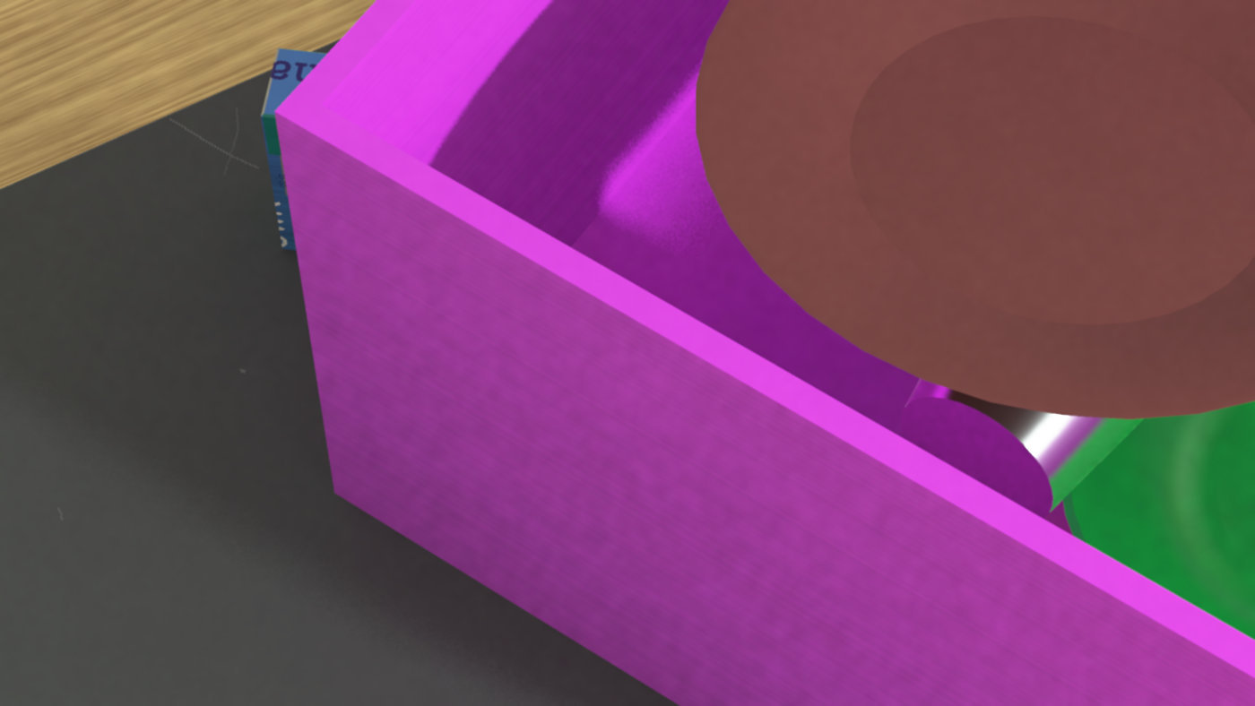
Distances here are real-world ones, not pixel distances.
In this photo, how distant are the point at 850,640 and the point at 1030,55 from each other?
194mm

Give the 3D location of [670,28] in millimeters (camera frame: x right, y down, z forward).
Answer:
(15, -113, 1218)

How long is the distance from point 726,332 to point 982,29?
17.5cm

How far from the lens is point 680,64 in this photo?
124.5cm

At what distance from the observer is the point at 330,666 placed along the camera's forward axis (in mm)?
1158

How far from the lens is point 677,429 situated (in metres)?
1.002

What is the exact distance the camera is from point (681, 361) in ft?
3.180

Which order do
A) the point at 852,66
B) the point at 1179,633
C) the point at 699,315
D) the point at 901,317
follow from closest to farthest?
1. the point at 1179,633
2. the point at 901,317
3. the point at 852,66
4. the point at 699,315

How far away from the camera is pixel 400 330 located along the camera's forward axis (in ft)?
3.493

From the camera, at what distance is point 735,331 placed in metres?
1.222

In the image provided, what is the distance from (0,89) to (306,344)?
985 mm

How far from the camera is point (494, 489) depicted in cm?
111.0

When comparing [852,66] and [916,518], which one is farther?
[852,66]

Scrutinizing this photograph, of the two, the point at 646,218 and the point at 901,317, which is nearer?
the point at 901,317

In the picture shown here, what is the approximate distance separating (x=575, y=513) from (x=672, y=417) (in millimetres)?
98

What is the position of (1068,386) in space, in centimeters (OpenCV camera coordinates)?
(12.4, 0.9, 98.6)

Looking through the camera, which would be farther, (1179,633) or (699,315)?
(699,315)

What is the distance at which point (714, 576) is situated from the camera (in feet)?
3.477

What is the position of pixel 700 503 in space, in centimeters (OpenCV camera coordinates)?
(2.1, 4.4, 102.9)

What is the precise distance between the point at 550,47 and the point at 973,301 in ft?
0.619

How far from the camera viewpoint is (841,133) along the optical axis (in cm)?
106.1

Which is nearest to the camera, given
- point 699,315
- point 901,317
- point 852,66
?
point 901,317

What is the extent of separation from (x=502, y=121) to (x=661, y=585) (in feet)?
0.527
